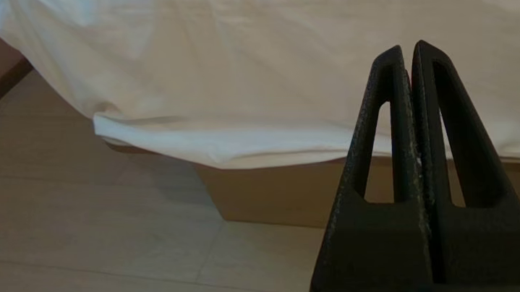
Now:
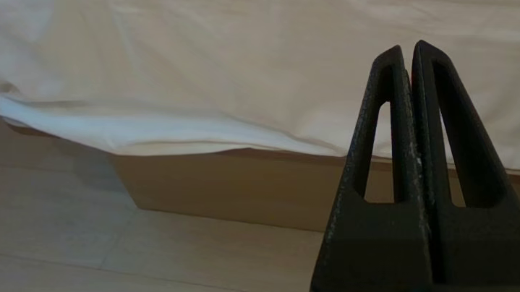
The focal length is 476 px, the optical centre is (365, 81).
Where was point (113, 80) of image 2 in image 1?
[214, 93]
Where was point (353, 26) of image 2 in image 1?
[480, 21]
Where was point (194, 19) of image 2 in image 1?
[305, 25]
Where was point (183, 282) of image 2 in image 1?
out of view
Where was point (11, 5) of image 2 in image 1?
[111, 23]
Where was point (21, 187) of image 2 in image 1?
[105, 204]
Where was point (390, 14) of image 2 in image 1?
out of view
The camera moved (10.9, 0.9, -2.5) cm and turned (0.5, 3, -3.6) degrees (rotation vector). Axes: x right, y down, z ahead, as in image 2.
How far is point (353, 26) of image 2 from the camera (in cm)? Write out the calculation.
Match in image 1: (480, 21)
Lens distortion: small
Corrected for the turn = (480, 21) rotated by (-0.5, -3, 3.6) degrees = (457, 32)
Shift in x = 457 - 353 = 104 px
Pixels from centre = 457 - 365 = 92 px
Depth = (focal length * move right - pixels from centre * move ahead) / shift = (476 * 10.9 - 92 * (-2.5)) / 104 = (5188.4 - (-230)) / 104 = 5418.4 / 104 = 52.1 cm
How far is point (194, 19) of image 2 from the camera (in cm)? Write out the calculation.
Match in image 1: (305, 25)
Lens distortion: small
Corrected for the turn = (305, 25) rotated by (-0.5, -3, 3.6) degrees = (283, 24)
Shift in x = 283 - 194 = 89 px
Pixels from centre = 283 - 365 = -82 px
Depth = (focal length * move right - pixels from centre * move ahead) / shift = (476 * 10.9 - (-82) * (-2.5)) / 89 = (5188.4 - 205) / 89 = 4983.4 / 89 = 56.0 cm
